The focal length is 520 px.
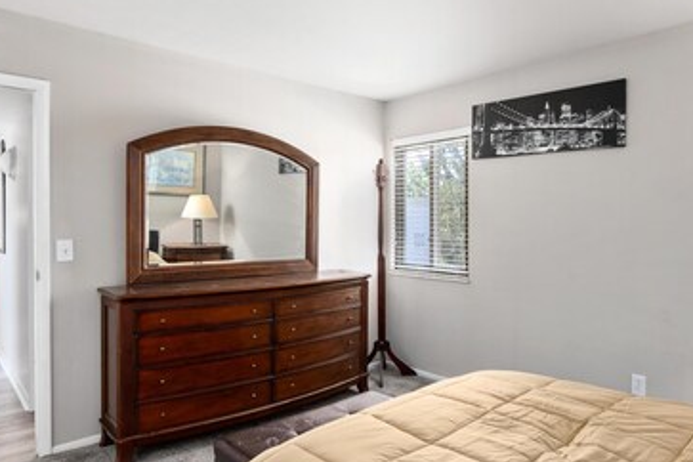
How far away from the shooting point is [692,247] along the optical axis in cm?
264

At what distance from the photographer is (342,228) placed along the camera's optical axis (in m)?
4.56

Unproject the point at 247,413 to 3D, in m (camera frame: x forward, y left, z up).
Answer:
(3.36, 0.58, -1.13)

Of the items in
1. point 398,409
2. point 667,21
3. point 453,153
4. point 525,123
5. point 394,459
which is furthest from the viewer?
point 453,153

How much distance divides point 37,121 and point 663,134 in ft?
12.0

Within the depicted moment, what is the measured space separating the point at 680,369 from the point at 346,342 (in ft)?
7.36

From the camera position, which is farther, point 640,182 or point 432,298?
point 432,298

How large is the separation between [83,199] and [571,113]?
3.09m

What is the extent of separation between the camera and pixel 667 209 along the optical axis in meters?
2.75

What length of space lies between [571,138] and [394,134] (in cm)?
180

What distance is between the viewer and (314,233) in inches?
170

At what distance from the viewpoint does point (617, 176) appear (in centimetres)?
299

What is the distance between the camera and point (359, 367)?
401 cm

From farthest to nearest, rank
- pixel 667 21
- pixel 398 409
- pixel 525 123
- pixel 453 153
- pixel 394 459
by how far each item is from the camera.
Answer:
pixel 453 153 → pixel 525 123 → pixel 667 21 → pixel 398 409 → pixel 394 459

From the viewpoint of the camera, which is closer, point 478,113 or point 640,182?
point 640,182

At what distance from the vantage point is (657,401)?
1.66 m

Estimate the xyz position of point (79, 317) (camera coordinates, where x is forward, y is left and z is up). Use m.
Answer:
(3.39, 1.54, -0.51)

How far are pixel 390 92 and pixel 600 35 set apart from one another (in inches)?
75.6

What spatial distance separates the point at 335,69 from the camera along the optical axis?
3860 mm

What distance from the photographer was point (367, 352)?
4.26m

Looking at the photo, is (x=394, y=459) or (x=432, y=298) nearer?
(x=394, y=459)

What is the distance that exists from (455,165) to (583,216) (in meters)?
1.24

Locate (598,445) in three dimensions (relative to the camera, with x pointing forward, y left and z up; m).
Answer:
(1.38, -0.72, -0.61)
